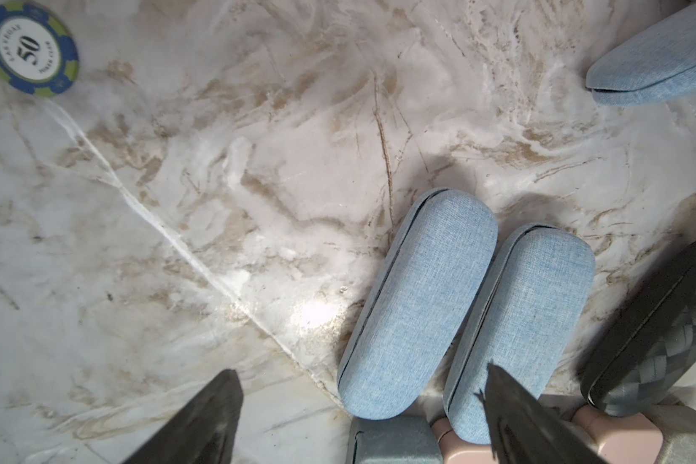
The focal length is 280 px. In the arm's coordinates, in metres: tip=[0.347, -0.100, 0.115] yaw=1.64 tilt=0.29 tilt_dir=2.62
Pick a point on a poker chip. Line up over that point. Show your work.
Poker chip: at (28, 43)
Spot straight below the gripper: (337, 261)
Gap right in the image ~ -0.152 m
Gap up in the image ~ 0.121 m
Image right, in the arm's axes = (cos(yaw), sin(yaw)) = (cos(1.64), sin(1.64)) = (-0.069, 0.998)
Image up, in the arm's axes = (-sin(yaw), cos(yaw)) = (-0.998, -0.069)
Move = gap right * image right + gap up * image up = -0.152 * (-0.069, 0.998) + 0.121 * (-0.998, -0.069) = (-0.110, -0.160) m
Goal = tip + move = (0.347, -0.100) + (-0.110, -0.160) = (0.237, -0.260) m
Length of the move = sqrt((-0.110)**2 + (-0.160)**2) = 0.194 m
Lined up already (within 0.02 m)? 0.194 >= 0.02, so no
